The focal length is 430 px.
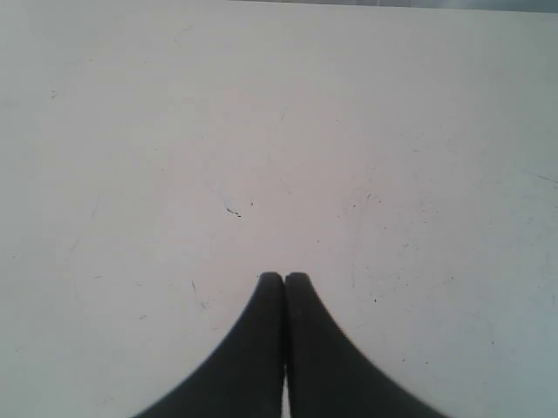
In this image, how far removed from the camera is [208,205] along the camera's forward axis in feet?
1.068

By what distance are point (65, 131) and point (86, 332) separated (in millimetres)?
204

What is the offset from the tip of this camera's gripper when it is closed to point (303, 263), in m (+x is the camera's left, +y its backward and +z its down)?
(-0.016, -0.170, 0.018)

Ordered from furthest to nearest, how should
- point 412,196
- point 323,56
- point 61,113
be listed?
point 323,56, point 61,113, point 412,196

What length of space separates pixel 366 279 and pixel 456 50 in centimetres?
36.9

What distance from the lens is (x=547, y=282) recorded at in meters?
0.287

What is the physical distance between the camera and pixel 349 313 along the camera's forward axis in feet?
0.866

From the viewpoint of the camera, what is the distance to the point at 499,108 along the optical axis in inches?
17.34

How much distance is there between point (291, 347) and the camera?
8.7 cm

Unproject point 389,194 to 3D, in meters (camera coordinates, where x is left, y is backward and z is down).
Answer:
(-0.089, -0.341, 0.004)

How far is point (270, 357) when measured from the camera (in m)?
0.076

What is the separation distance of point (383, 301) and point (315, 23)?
41.1 cm

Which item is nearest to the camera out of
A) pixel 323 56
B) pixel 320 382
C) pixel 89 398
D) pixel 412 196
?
pixel 320 382

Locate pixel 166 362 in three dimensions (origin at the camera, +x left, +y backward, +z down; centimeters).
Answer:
(6.2, -23.9, 9.6)

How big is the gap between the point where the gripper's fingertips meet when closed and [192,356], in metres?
0.146

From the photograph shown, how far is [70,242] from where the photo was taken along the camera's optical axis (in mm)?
295

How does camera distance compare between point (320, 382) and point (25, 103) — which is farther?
point (25, 103)

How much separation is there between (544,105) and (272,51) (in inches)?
11.73

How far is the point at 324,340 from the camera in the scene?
82 mm

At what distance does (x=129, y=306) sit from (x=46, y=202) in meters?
0.118

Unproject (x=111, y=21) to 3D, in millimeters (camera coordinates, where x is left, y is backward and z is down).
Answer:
(210, -547, -213)

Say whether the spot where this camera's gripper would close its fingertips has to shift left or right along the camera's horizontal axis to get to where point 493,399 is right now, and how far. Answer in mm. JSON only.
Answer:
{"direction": "right", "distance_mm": 114}

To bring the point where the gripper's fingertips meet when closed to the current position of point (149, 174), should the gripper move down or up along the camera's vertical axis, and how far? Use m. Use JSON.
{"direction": "up", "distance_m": 0.044}

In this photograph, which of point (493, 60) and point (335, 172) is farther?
point (493, 60)

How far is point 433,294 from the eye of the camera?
0.276m

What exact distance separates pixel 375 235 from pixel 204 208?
0.128 m

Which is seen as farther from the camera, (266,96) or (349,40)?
(349,40)
